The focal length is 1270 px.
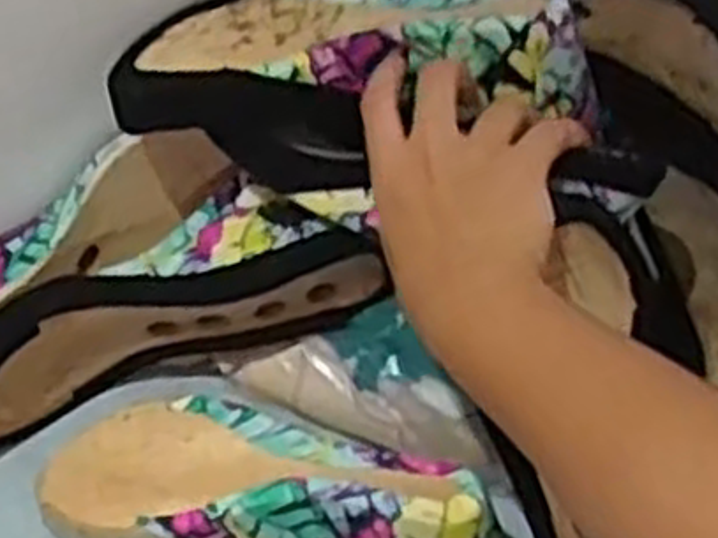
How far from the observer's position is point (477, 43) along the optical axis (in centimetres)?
59.7

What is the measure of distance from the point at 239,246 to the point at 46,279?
104 mm

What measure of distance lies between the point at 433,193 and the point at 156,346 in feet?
0.635

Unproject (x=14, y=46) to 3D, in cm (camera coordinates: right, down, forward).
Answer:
(-16.9, -10.9, 61.6)

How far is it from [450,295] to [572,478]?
0.103 meters

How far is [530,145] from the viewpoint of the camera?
1.785 ft

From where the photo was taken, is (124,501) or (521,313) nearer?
(521,313)

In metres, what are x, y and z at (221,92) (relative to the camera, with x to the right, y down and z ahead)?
(-0.064, -0.082, 0.592)

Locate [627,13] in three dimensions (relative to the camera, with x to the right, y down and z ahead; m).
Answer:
(0.124, -0.119, 0.618)

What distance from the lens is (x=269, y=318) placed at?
637mm

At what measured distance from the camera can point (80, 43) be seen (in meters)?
0.647

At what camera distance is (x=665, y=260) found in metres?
0.680

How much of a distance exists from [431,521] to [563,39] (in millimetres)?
228

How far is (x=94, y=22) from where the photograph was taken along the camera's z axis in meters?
0.648

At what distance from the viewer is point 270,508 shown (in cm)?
57.7

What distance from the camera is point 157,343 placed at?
64.6 cm

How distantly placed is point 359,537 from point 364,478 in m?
0.027

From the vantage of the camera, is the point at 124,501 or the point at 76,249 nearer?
the point at 124,501

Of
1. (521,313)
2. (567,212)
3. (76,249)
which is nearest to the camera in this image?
(521,313)

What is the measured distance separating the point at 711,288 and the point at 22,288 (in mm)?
345

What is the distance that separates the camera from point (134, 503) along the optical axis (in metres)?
0.580

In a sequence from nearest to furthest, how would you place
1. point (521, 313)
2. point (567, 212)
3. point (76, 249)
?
point (521, 313), point (567, 212), point (76, 249)
